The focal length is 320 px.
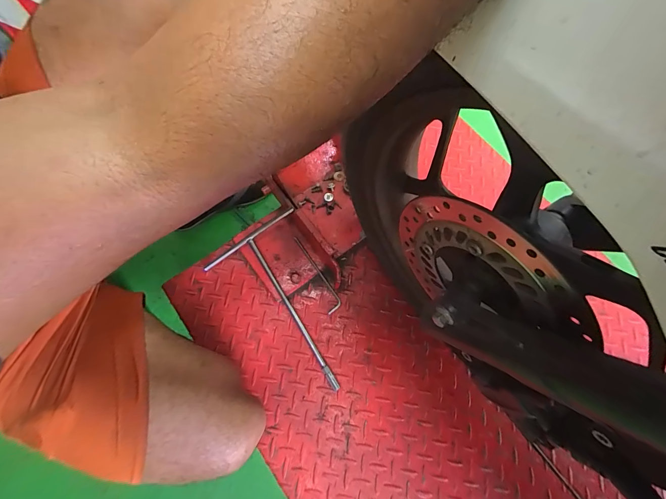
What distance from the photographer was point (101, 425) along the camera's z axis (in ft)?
1.13

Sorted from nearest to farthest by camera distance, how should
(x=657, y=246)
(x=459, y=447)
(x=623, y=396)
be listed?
(x=657, y=246)
(x=623, y=396)
(x=459, y=447)

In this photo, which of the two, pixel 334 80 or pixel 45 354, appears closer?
pixel 334 80

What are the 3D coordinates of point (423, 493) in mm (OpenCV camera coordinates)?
(136, 369, 477)

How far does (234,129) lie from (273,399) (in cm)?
49.2

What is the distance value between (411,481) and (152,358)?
416mm

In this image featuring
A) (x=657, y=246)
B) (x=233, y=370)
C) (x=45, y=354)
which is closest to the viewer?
(x=657, y=246)

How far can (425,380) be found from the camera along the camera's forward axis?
1.725 feet

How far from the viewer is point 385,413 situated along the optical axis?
51.0 centimetres

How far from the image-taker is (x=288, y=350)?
53.4 cm

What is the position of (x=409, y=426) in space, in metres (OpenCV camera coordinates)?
(0.122, 0.283, 0.504)

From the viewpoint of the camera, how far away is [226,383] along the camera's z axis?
0.42 m

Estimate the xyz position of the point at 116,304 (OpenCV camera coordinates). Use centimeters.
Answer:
(-29.6, 7.5, 43.1)

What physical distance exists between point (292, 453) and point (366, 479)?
0.392 feet

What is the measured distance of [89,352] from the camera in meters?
0.38

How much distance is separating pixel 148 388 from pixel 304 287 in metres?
0.28

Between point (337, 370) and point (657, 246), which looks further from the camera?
point (337, 370)

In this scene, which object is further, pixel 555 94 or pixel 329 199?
pixel 329 199

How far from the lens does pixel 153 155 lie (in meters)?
0.12

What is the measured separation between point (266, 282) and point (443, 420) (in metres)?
0.38

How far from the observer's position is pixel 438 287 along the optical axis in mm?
387

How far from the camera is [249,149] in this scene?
0.416 ft

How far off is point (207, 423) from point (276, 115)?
384 millimetres
